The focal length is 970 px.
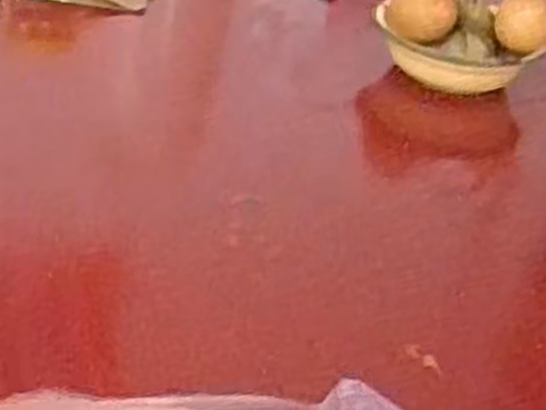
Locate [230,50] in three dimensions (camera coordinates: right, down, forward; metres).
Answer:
(-0.044, -0.158, 0.983)

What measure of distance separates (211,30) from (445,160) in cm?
32.3

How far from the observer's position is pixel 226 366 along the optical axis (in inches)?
34.26

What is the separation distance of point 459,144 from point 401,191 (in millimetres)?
61

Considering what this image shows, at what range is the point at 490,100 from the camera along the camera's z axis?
2.503ft

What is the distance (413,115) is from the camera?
774mm

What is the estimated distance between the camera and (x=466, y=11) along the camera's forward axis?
2.437 feet

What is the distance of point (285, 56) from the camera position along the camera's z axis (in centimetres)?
94.0

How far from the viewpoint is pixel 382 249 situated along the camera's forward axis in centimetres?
82.3

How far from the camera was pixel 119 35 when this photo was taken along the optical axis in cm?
94.0

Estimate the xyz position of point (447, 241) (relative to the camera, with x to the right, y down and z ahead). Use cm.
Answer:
(14.4, 2.9, 80.9)

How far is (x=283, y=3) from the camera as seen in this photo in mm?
927

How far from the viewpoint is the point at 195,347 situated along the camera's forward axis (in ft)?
2.836

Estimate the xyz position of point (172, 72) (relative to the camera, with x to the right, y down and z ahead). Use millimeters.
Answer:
(-102, -135, 979)

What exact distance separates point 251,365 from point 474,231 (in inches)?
9.14

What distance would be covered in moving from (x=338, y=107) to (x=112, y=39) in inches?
9.07
